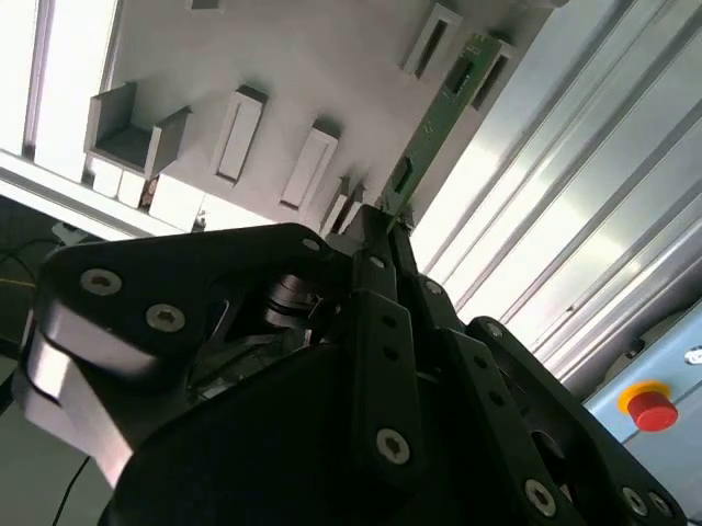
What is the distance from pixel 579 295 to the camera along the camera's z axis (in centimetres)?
32.8

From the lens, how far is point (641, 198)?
0.285 metres

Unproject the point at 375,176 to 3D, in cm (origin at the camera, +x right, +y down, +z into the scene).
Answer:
(1.7, -5.3, 27.7)

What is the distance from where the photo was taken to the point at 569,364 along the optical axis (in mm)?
366

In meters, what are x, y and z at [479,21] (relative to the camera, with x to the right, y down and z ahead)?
(0.070, -0.127, 0.229)

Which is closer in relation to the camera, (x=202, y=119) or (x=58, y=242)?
(x=202, y=119)

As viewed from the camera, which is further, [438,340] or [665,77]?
[665,77]

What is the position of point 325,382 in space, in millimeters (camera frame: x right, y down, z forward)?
(-4, 22, 78)

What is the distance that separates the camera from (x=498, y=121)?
0.263 m

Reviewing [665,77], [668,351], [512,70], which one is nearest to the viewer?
[512,70]

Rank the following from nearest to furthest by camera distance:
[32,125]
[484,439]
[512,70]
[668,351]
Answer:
[484,439], [512,70], [32,125], [668,351]

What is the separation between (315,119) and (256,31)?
5.7cm

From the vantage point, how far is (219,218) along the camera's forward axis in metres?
0.307

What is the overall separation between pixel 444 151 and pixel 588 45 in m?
0.095

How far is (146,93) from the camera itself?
25.8cm

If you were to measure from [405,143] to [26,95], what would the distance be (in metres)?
0.238

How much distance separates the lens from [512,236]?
0.305 meters

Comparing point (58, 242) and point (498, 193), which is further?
point (58, 242)

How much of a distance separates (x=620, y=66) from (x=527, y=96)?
52 millimetres

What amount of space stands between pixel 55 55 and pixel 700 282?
1.505 feet

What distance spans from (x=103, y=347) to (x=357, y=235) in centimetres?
8.9

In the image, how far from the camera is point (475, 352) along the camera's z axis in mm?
96

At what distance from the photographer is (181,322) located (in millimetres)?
73
